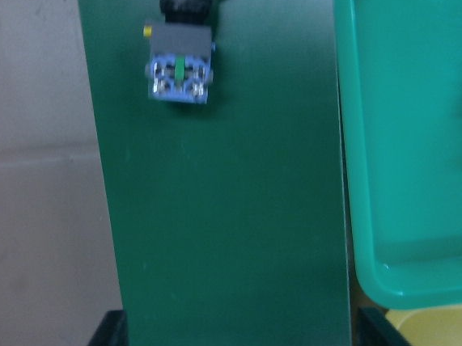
Estimate the vertical offset, in the tool frame, from the end-effector axis to the outer yellow button. I need it in cm. Format: JSON Use signs: + is up.
Answer: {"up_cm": 13.8}
Give the horizontal offset in the image from the fingertips to the outer yellow button. I need it in cm. Format: JSON Use signs: + is right.
Answer: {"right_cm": -4.8}
Please estimate how far the outer yellow button lies ahead of the gripper tips along its pointing axis. I need it in cm. Format: JSON
Answer: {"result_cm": 6.1}
